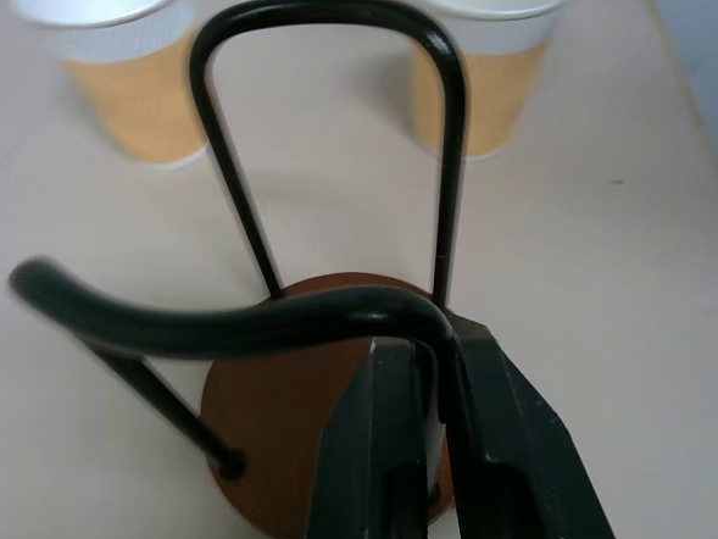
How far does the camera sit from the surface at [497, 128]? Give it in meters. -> 0.255 meters
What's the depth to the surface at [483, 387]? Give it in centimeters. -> 6.9 centimeters
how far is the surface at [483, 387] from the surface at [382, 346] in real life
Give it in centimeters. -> 1.8 centimeters
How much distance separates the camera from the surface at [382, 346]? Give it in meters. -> 0.079 meters
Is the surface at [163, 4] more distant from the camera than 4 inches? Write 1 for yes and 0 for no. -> 1
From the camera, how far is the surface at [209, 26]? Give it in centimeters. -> 11.4 centimeters
